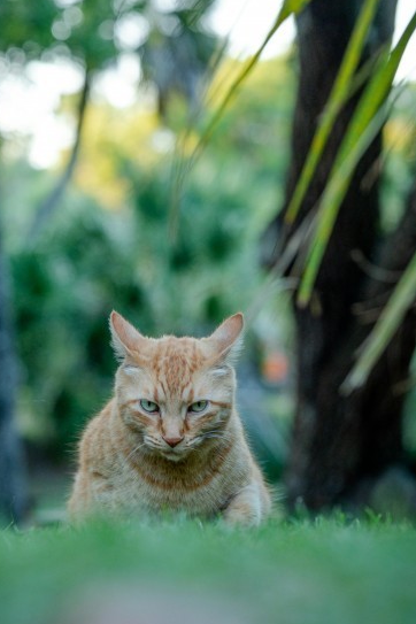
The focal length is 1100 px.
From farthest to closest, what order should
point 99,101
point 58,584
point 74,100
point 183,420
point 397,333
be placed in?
point 99,101 > point 74,100 > point 397,333 > point 183,420 > point 58,584

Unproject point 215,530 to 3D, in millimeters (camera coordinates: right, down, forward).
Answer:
(20, 592, 3019)

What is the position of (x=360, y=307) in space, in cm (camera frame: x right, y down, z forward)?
(94, -3, 682)

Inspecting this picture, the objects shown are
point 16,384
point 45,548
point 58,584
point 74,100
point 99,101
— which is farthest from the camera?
point 99,101

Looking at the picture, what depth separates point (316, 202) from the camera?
6.14 metres

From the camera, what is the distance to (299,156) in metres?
6.91

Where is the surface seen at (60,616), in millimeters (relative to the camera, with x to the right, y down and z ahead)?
(-250, 515, 1881)

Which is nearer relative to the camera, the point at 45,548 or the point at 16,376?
the point at 45,548

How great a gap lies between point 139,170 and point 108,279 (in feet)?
7.27

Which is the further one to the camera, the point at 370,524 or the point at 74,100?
the point at 74,100

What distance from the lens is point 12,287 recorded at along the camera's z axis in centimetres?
1436

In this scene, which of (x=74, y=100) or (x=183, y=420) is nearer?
(x=183, y=420)

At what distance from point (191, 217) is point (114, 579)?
39.8ft

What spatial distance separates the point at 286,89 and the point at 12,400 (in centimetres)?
2468

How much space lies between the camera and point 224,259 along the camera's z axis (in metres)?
13.8

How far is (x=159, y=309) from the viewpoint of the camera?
13421mm

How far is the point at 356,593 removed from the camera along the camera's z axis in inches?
84.4

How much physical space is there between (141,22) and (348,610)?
15.5 m

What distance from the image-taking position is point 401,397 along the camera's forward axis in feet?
23.4

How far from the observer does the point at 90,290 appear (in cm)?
1414

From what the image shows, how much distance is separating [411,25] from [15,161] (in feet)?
109

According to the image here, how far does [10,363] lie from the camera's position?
10.5 meters

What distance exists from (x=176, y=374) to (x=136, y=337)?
276 mm
